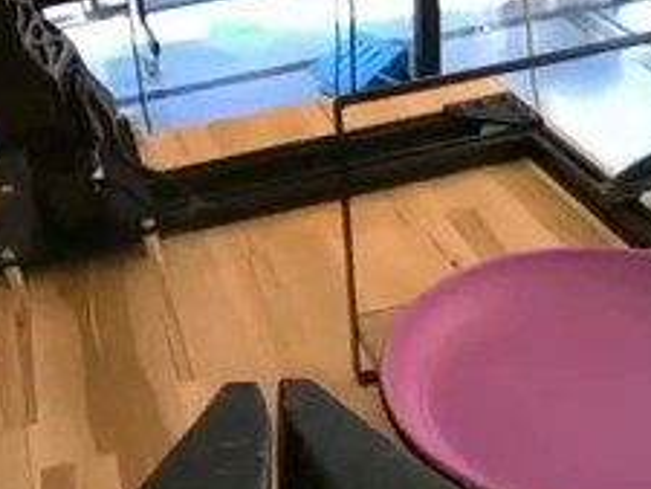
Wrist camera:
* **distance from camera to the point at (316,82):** 284.6cm
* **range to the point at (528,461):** 44.9cm
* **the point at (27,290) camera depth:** 66.3cm
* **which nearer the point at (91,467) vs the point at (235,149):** The point at (91,467)
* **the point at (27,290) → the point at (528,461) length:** 38.2cm
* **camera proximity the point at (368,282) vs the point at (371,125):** The point at (368,282)
